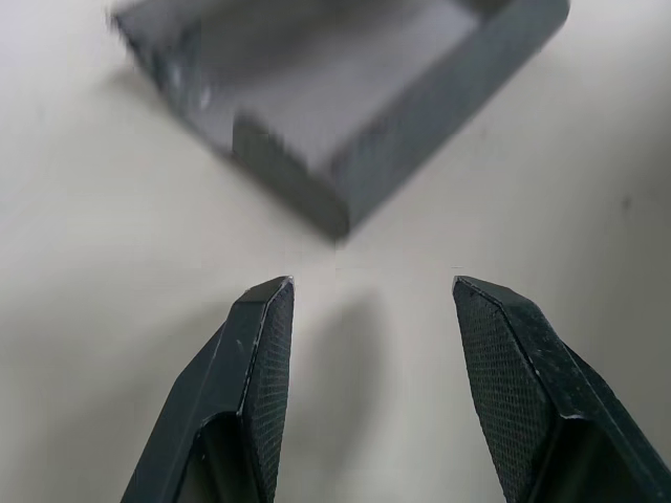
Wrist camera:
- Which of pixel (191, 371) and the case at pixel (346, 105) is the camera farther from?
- The case at pixel (346, 105) is deeper.
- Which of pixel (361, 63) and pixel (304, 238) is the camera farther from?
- Pixel (361, 63) is deeper.
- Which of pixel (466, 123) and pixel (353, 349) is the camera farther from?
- Pixel (466, 123) is deeper.
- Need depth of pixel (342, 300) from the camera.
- It's about 131 millimeters away.
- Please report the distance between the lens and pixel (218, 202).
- I'd estimate 148 millimeters.
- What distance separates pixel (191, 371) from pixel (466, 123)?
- Somewhere around 149 millimeters.
